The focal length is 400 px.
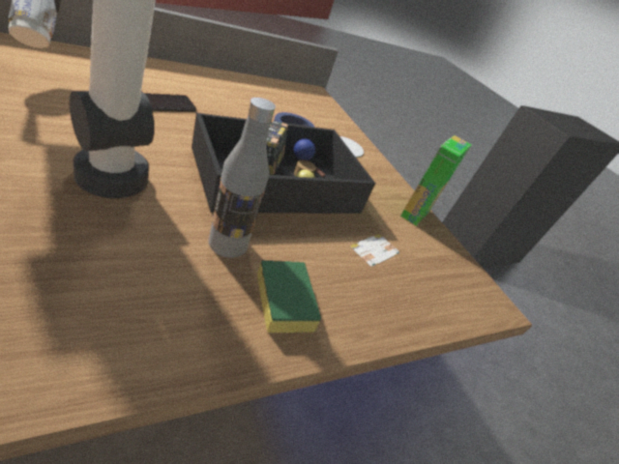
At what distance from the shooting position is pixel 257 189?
20.49 inches

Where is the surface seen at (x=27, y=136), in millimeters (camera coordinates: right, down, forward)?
(-464, -157, 652)

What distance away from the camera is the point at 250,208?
21.14 inches

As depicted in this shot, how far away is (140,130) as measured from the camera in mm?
568

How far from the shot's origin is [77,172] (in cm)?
58.1

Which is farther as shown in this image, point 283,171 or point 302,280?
point 283,171

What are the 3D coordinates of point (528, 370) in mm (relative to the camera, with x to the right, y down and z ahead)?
(876, 555, 1584)

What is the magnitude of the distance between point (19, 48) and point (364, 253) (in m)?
0.866

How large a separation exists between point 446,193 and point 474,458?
1689mm

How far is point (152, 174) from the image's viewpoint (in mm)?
679

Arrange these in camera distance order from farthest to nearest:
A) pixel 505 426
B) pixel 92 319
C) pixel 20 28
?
pixel 505 426
pixel 20 28
pixel 92 319

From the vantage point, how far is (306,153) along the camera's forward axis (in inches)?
31.37

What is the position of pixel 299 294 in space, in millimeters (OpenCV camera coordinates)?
(-14, 84, 533)

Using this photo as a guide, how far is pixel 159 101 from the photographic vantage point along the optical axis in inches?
33.88

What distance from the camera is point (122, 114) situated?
1.765ft

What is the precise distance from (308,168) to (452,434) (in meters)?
1.010

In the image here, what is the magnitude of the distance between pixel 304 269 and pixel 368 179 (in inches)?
10.42

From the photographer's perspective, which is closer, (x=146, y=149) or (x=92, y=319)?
(x=92, y=319)

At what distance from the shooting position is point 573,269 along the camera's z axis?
2.333m

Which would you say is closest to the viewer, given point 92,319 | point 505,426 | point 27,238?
point 92,319

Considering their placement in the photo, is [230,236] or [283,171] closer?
[230,236]

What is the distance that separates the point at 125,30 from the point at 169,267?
29.2 cm

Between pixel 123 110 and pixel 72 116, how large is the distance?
0.093m
